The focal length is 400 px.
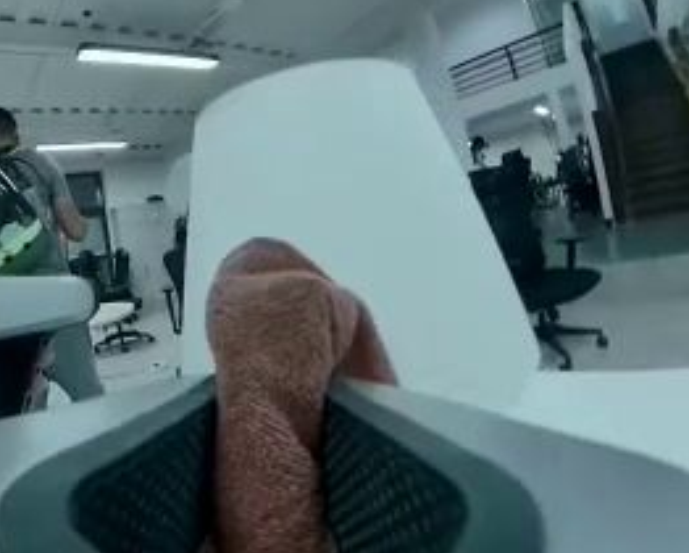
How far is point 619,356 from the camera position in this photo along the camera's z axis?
1996 mm

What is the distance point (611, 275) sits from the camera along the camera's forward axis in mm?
3027

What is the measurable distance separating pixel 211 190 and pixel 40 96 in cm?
452.2

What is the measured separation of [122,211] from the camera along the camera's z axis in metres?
4.81

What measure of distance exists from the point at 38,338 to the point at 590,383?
0.62 metres

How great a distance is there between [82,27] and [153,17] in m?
0.58

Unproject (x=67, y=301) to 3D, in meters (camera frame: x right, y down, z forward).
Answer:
(-0.134, 0.018, 0.169)

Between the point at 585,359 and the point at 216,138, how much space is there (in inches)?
94.53

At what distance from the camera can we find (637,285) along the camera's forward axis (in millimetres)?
2718

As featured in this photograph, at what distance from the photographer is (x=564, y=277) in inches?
86.16

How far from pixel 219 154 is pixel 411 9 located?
360.5cm

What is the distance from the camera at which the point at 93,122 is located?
391.1 cm

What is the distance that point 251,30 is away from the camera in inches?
121.00

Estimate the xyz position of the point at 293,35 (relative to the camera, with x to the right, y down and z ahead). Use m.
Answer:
(-0.439, -2.302, 3.354)

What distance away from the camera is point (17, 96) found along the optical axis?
2.90 meters

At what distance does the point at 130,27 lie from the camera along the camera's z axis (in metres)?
2.48

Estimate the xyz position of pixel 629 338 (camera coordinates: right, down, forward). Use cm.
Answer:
(161.1, 40.1, 213.0)
